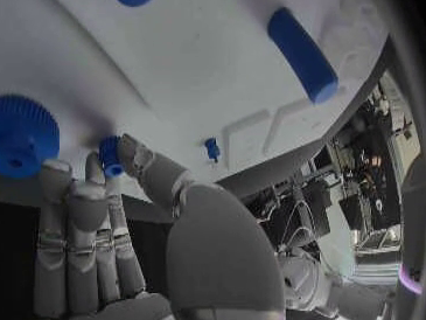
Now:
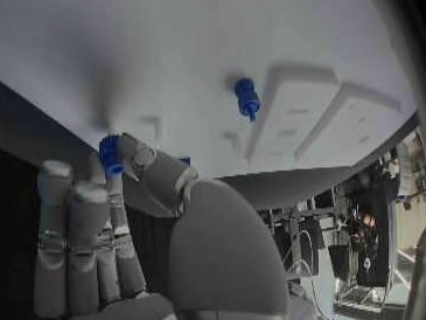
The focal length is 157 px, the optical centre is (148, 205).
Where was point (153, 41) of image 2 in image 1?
[156, 142]
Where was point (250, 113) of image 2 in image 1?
[214, 158]
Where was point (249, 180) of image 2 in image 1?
[236, 177]
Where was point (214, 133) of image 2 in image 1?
[199, 164]
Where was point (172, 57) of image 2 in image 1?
[166, 145]
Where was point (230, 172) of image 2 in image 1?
[220, 176]
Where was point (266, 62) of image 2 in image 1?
[220, 127]
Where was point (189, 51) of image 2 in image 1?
[175, 140]
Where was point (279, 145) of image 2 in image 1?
[246, 155]
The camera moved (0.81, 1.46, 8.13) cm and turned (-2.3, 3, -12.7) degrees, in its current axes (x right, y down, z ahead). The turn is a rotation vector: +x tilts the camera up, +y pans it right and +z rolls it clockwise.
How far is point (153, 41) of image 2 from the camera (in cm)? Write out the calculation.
In image 1: (156, 142)
Lens distortion: too large to triangulate
Estimated depth ≈ 6.3 cm
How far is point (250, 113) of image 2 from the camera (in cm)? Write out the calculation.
In image 1: (214, 158)
Lens distortion: too large to triangulate
Estimated depth ≈ 7.9 cm
